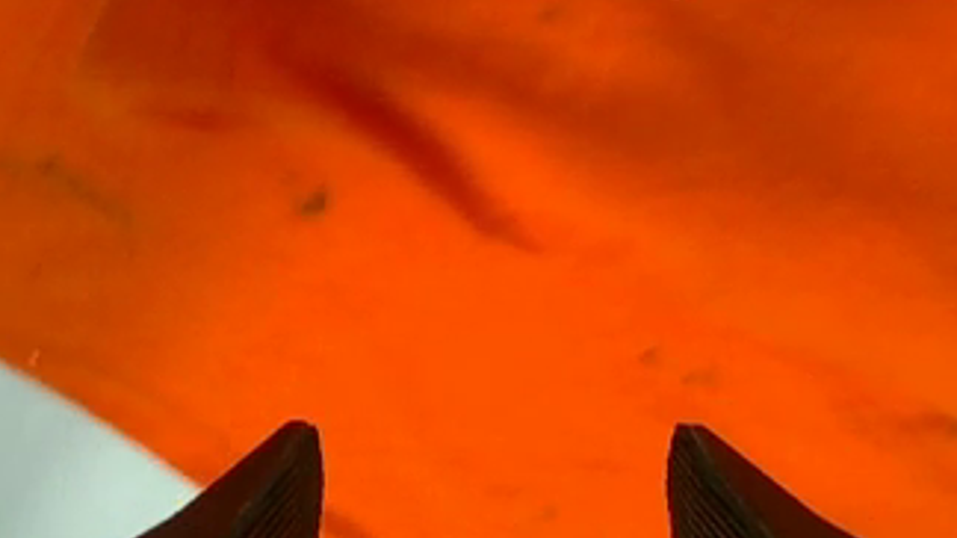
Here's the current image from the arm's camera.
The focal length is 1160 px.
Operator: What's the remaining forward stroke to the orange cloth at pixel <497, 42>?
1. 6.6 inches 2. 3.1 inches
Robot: 2
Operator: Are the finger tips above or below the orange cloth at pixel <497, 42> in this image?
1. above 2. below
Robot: 2
